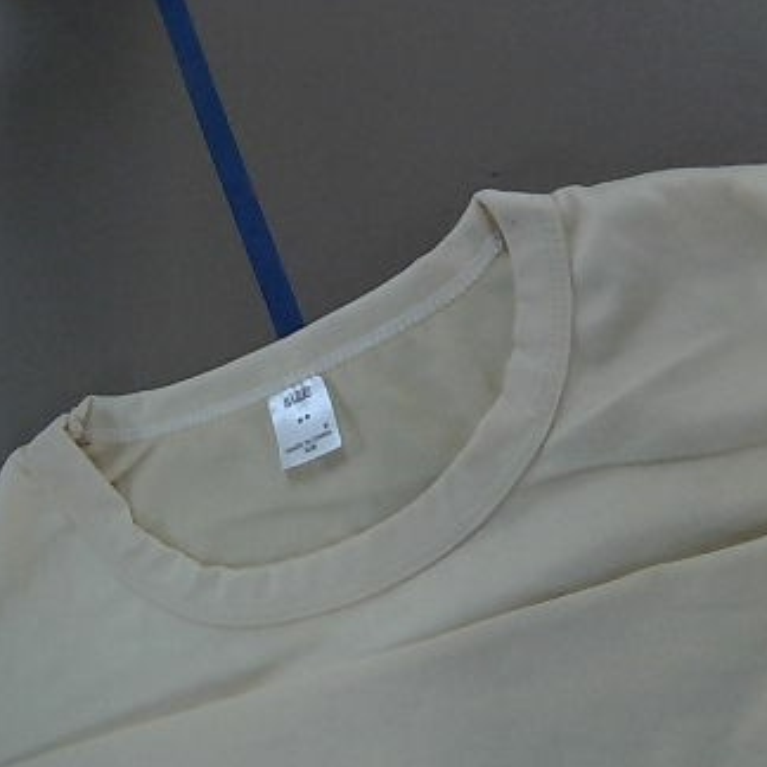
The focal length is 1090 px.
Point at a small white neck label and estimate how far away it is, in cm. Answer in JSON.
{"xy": [304, 415], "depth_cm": 34.0}
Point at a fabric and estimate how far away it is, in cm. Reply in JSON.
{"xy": [656, 566], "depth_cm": 29.1}
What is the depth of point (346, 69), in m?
0.355
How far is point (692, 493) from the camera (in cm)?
29.1
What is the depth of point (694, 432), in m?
0.293
